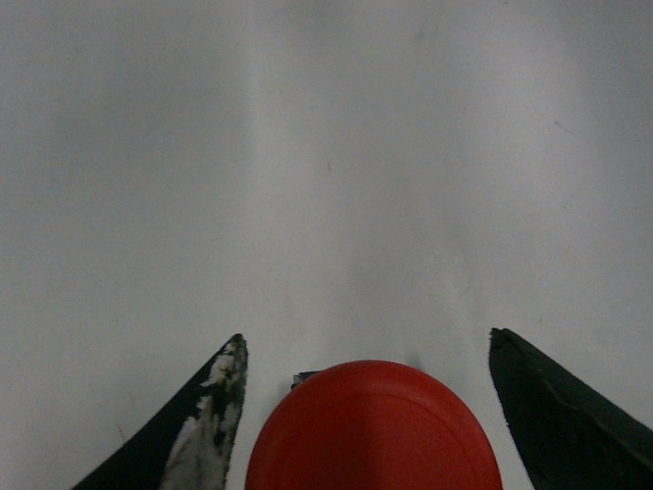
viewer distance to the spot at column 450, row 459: 7.0 centimetres
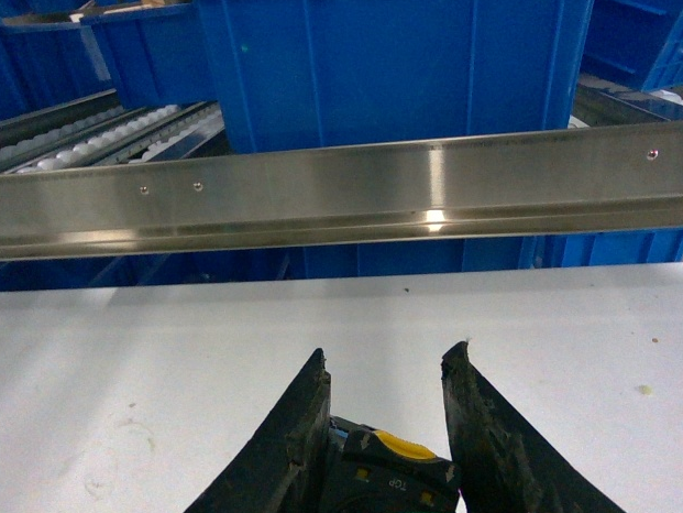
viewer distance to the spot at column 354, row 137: 41.6 centimetres
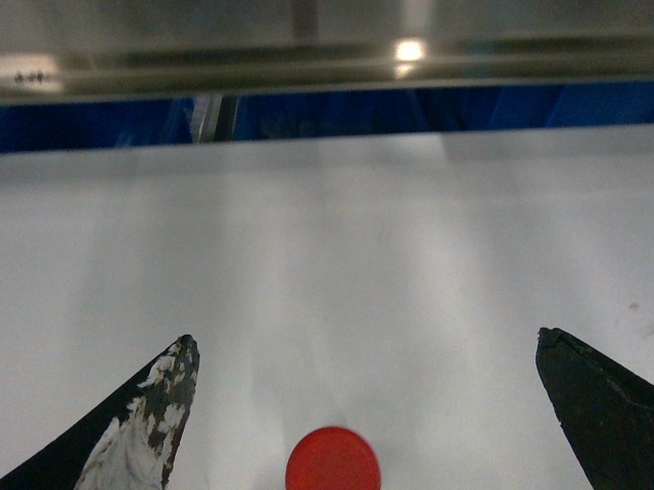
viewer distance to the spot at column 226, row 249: 30.3 centimetres
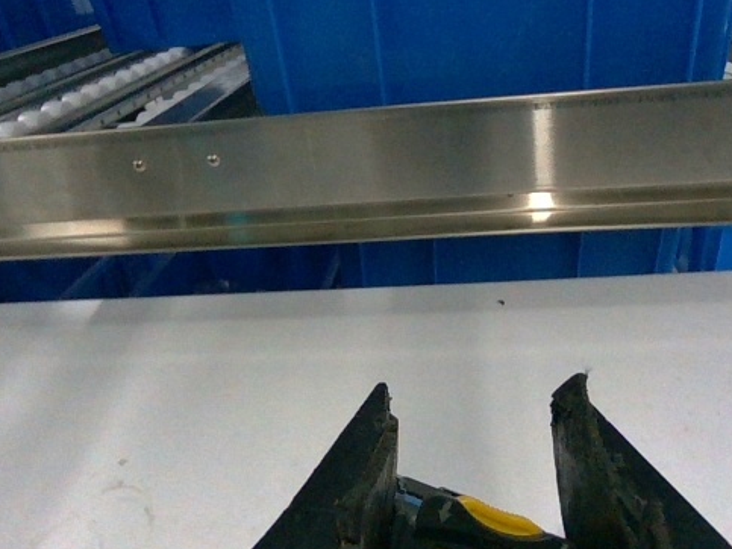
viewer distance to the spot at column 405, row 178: 42.0 centimetres
